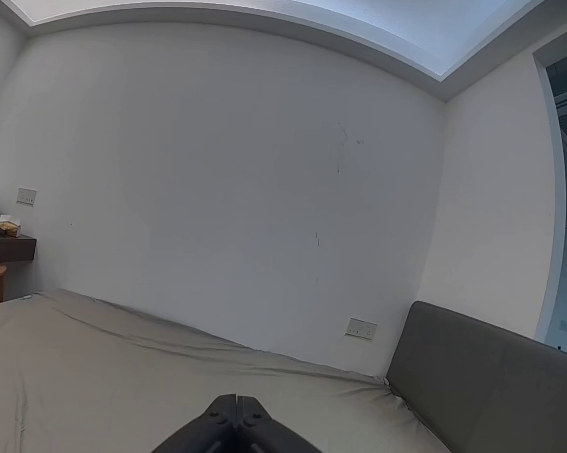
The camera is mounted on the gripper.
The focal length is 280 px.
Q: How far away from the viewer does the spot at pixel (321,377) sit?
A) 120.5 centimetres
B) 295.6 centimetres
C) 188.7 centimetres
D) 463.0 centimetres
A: A) 120.5 centimetres
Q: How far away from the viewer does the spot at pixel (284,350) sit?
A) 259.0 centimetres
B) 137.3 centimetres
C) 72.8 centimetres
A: B) 137.3 centimetres
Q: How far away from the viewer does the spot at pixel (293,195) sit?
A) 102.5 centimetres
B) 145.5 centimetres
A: B) 145.5 centimetres
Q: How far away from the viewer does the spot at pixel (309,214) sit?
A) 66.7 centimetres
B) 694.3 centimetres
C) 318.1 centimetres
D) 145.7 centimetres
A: D) 145.7 centimetres
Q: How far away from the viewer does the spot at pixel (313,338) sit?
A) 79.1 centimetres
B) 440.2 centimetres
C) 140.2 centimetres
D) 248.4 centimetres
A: C) 140.2 centimetres
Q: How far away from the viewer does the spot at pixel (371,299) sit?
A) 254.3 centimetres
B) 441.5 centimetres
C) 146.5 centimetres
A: C) 146.5 centimetres
